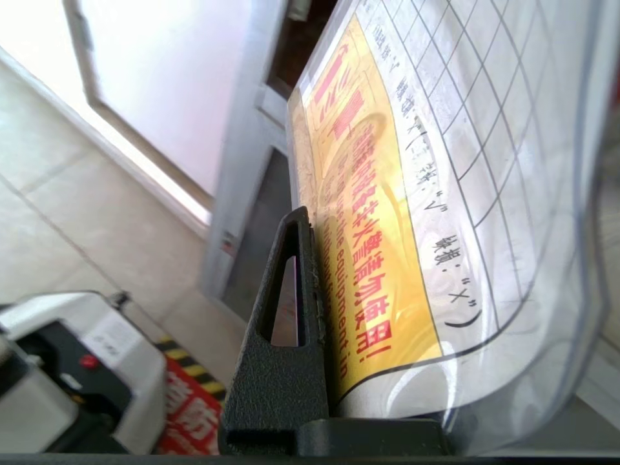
Where along the depth axis is the surface at (x=88, y=276), counting from the camera? Roughly is fine.
The z-distance from the camera to the surface at (x=88, y=276) is 120 centimetres.
how far the surface at (x=178, y=208) from the surface at (x=88, y=276)
Roughly is fine.
As the crow flies, the surface at (x=178, y=208) to the surface at (x=88, y=276) is 33 centimetres.
How far does the surface at (x=153, y=130) lie from the point of view of this shot? Roughly is fine.
The distance between the lens and the surface at (x=153, y=130) is 106 centimetres.
